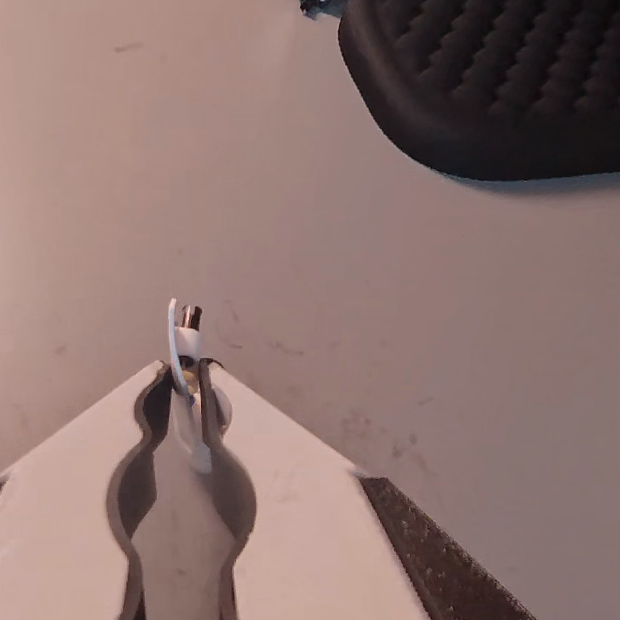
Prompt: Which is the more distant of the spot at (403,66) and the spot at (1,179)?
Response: The spot at (403,66).

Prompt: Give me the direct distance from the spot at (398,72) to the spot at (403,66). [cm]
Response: 0.3 cm.

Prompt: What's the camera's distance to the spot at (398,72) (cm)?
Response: 28.4 cm.

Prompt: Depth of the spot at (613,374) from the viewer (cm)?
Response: 24.0 cm.

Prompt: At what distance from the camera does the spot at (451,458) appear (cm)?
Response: 19.8 cm.

